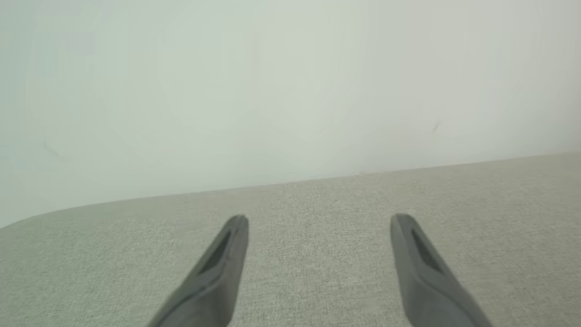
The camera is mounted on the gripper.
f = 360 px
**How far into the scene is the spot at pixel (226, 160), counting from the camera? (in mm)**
Approximately 584 mm.

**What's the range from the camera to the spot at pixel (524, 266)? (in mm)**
I'd estimate 228 mm.

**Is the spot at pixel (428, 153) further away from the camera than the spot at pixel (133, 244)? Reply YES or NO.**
YES

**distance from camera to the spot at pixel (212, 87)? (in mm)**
Somewhere near 545 mm.

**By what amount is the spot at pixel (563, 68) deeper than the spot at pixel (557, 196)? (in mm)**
My estimate is 237 mm.

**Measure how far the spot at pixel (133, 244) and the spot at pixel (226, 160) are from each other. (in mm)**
Estimated: 281 mm.

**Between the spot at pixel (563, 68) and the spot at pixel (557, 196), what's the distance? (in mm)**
Roughly 351 mm.

